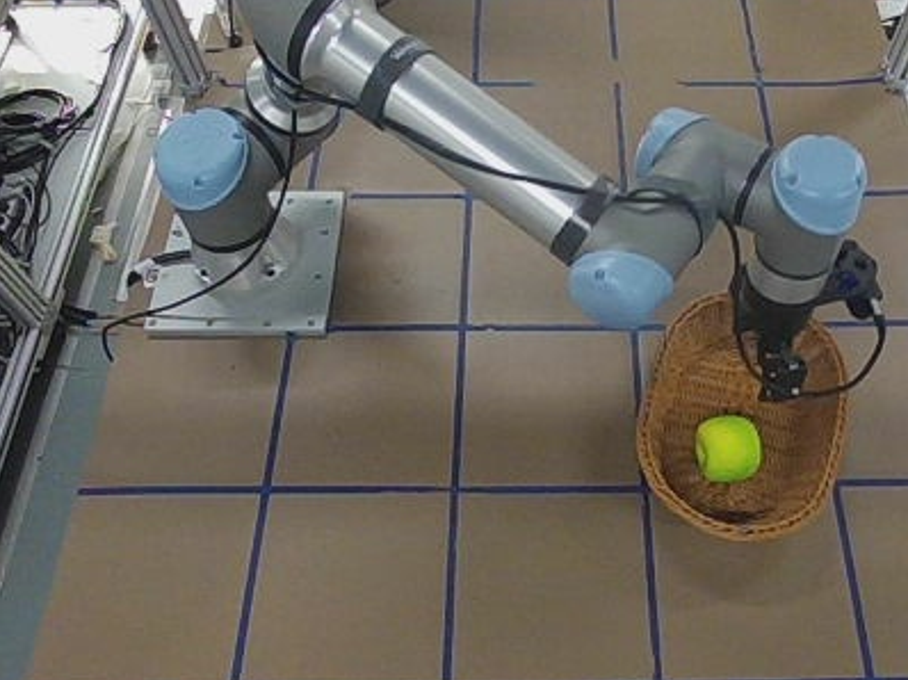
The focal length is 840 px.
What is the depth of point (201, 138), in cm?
103.4
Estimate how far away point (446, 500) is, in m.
1.056
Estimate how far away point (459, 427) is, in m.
1.110
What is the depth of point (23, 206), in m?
2.126
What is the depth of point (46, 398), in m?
2.054
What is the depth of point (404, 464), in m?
1.083
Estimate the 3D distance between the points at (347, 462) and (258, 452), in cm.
11.7
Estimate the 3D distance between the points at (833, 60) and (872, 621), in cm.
96.0
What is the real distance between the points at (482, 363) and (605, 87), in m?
0.572
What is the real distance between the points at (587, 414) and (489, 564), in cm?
23.8
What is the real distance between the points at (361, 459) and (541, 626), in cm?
31.6
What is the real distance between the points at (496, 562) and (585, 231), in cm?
49.7
